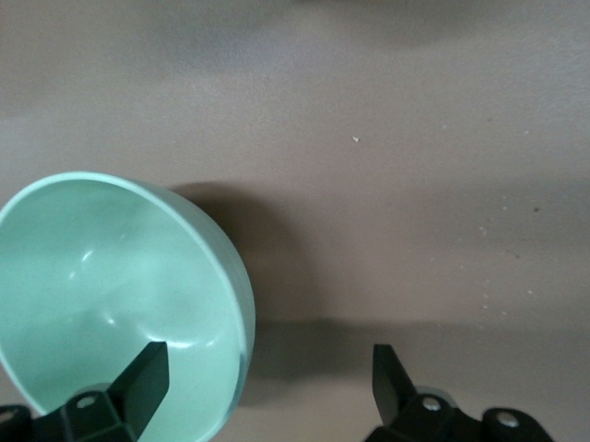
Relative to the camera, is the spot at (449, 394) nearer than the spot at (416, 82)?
No.
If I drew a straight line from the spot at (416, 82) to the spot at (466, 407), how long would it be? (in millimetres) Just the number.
162
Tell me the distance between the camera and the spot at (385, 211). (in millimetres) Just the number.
170
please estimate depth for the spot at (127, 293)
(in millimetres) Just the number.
211
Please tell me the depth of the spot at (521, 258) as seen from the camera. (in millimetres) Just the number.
160
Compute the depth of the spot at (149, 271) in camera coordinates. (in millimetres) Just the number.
207
